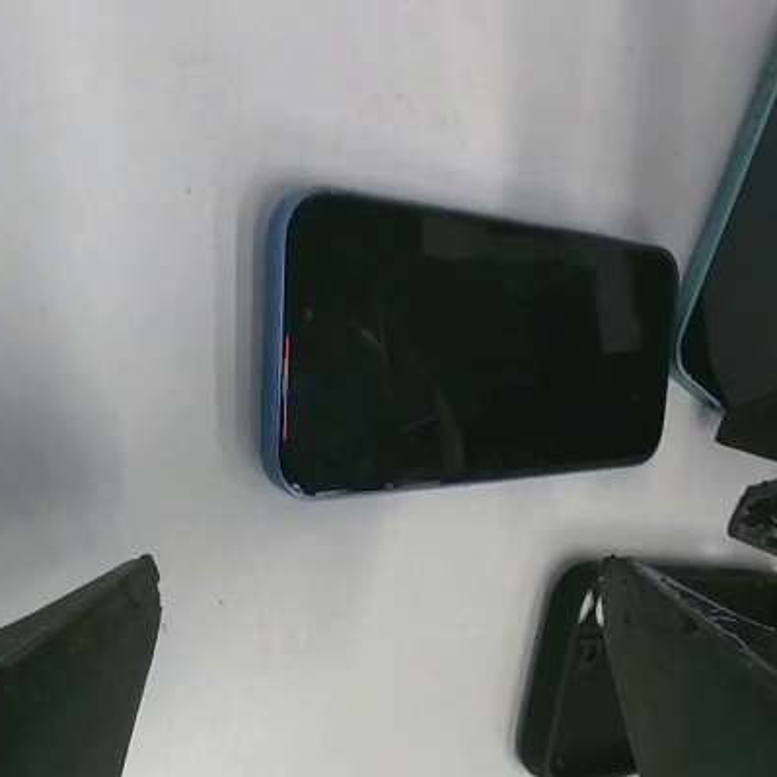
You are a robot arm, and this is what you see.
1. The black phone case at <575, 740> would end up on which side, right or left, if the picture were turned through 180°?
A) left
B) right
A
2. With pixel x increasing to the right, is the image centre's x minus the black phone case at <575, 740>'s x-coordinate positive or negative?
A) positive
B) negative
B
